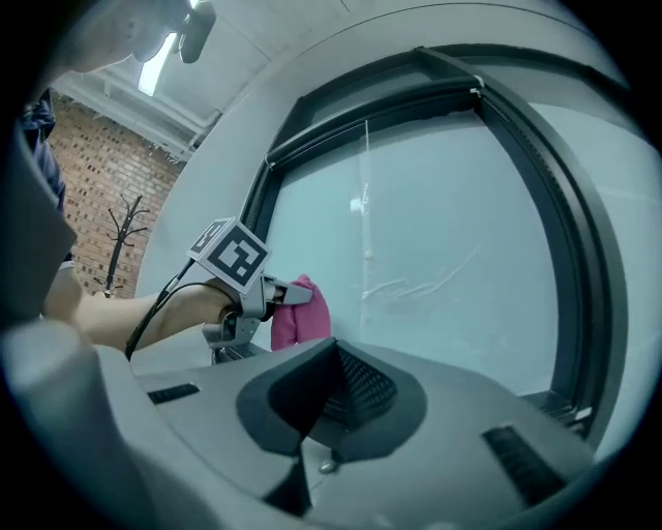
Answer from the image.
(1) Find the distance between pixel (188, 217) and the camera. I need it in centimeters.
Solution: 39.0 cm
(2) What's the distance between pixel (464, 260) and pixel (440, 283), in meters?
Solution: 0.064 m
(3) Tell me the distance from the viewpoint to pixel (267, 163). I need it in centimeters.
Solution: 57.5 cm
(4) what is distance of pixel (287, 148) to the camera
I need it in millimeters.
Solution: 514 mm
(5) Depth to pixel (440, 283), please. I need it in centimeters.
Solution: 24.7 cm
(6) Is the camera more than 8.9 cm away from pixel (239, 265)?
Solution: Yes
